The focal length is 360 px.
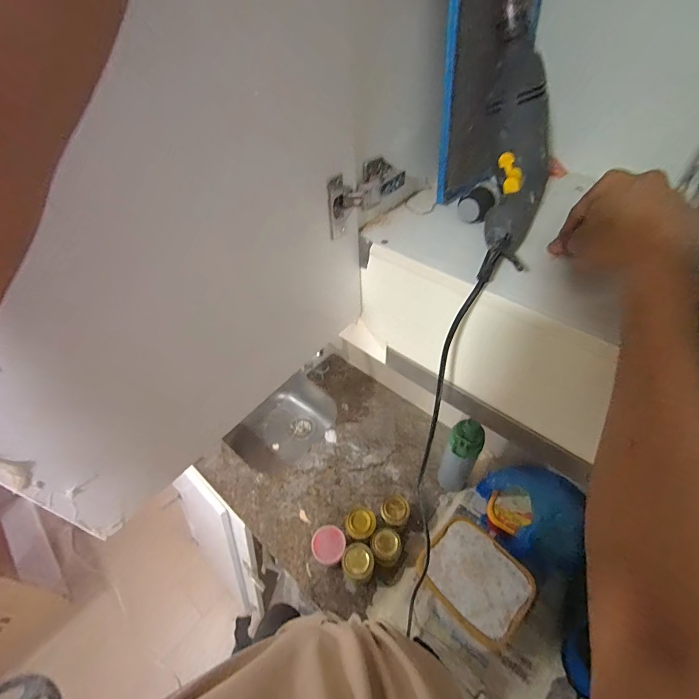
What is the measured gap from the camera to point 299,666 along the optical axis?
0.358m

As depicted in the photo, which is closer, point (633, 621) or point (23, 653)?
point (633, 621)

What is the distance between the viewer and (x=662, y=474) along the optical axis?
23.6 cm

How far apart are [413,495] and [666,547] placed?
85.4 cm

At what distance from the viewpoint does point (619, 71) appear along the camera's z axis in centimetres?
58.1

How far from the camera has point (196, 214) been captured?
0.988 feet

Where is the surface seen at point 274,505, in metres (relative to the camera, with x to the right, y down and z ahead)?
(-0.210, 0.436, 1.015)

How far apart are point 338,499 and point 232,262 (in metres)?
0.843

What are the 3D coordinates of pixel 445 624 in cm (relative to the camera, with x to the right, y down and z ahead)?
(20.9, 59.9, 78.9)

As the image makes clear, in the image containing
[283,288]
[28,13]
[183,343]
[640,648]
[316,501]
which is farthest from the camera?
[316,501]

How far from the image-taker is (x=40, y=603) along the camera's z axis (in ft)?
5.080

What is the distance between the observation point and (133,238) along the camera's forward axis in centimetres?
26.6

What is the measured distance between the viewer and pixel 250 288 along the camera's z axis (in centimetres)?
37.7

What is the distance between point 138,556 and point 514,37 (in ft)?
7.934

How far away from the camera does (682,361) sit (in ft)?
0.780

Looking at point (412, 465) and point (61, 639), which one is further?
point (61, 639)

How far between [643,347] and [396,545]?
771 mm

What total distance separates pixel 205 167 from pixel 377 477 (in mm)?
945

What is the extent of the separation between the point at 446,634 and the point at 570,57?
1.128 m

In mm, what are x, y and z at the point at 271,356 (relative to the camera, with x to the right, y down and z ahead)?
(-89, 8, 414)

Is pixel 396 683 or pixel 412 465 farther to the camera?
pixel 412 465

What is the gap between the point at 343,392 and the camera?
4.176 ft

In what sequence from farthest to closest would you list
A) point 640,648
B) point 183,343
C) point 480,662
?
1. point 480,662
2. point 183,343
3. point 640,648
